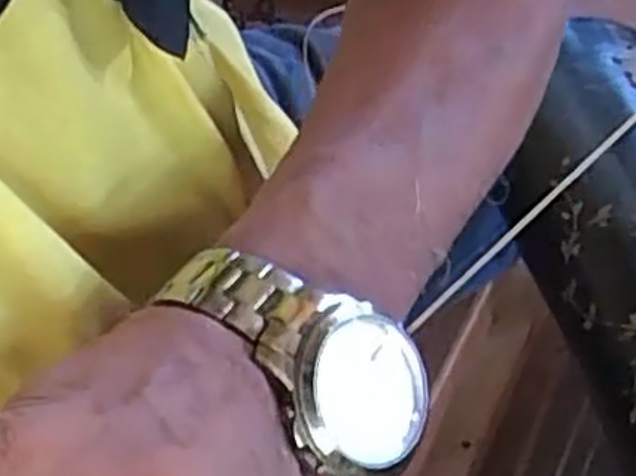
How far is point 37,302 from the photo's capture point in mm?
242

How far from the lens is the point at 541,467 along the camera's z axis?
0.749 meters

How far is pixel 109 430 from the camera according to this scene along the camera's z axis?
180 mm

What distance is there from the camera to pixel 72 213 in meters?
0.273

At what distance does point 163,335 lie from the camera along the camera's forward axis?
8.79 inches

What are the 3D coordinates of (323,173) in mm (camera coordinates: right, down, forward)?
(2, -18, 268)

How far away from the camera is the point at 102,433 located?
7.04 inches

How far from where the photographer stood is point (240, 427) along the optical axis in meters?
0.208

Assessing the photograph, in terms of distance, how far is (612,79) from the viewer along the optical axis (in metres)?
0.532

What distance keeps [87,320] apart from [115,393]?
67mm

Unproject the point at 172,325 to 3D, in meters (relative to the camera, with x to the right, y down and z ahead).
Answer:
(-0.034, 0.021, 0.228)

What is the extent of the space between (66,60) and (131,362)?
0.289 ft

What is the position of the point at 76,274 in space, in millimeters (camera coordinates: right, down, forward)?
(-61, 10, 252)

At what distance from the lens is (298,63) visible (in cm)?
53.8
